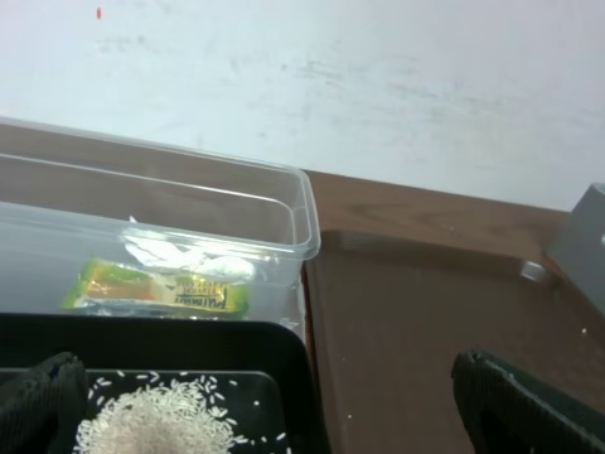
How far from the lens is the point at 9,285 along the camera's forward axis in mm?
261

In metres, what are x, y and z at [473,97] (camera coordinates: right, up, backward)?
(0.236, 0.180, -0.590)

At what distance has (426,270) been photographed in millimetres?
454

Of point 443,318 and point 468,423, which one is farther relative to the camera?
point 443,318

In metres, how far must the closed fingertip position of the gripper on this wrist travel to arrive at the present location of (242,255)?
0.16

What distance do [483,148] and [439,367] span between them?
406mm

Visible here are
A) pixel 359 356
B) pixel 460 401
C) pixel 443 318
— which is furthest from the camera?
pixel 443 318

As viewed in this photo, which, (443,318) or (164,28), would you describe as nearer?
(443,318)

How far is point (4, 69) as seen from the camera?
511 millimetres

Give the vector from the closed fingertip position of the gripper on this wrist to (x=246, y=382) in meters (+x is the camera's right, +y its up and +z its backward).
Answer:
(-0.030, -0.074, -0.186)

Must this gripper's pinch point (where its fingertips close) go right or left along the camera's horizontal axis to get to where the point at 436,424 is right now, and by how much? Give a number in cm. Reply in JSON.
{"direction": "right", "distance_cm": 10.1}

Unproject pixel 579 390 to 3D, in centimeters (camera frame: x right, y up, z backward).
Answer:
(22.4, -13.3, -35.1)

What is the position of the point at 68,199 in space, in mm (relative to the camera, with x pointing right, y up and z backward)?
(-225, 26, -374)

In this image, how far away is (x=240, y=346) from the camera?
11.07 inches

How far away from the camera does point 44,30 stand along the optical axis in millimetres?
493

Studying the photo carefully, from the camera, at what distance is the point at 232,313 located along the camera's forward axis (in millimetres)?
291

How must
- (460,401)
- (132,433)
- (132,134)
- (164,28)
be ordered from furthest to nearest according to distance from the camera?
(132,134) > (164,28) > (132,433) > (460,401)

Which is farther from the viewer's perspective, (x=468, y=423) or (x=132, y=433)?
(x=132, y=433)

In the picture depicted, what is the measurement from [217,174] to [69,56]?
331 mm

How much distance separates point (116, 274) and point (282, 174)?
160 millimetres

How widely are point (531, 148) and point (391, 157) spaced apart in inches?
8.22

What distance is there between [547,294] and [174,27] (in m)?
0.54

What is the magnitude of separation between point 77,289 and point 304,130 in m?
0.40

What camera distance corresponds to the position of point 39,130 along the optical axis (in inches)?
13.46

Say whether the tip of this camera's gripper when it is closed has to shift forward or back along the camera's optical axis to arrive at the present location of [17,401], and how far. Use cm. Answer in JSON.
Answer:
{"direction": "back", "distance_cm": 2.5}

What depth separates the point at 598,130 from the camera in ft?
2.08

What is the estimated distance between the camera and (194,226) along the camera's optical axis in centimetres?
38.7
